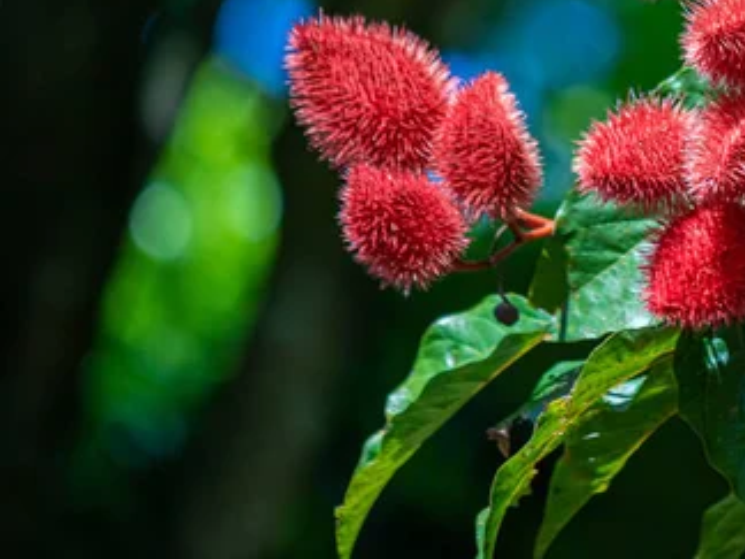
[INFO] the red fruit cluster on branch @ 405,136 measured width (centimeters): 7.1
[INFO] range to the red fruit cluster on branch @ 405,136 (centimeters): 65.2
